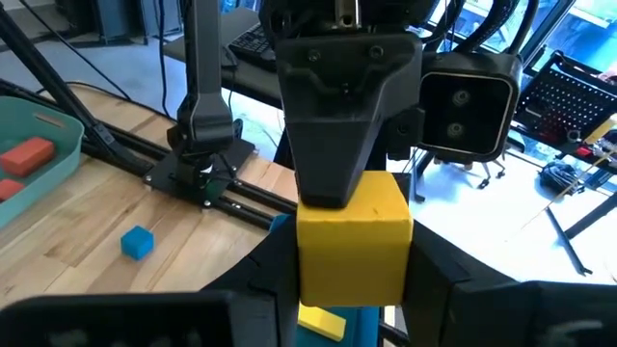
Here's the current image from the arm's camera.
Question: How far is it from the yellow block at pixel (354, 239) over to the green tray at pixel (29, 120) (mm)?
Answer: 627 mm

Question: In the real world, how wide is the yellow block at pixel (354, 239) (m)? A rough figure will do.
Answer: 0.03 m

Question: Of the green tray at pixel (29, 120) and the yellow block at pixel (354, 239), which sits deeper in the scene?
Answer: the green tray

